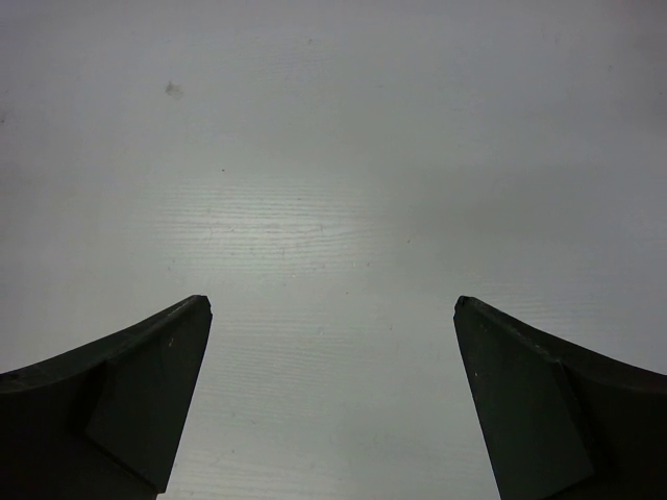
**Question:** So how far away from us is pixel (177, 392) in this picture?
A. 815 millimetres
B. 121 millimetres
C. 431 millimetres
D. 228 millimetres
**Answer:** B

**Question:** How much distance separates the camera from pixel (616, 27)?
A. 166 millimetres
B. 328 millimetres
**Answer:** B

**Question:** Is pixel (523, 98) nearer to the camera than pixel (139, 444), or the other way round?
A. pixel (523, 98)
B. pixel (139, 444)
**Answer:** B

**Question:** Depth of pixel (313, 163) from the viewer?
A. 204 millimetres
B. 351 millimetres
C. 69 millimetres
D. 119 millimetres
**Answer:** B

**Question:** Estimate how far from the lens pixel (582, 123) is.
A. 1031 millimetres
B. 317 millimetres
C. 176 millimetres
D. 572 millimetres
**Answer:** B

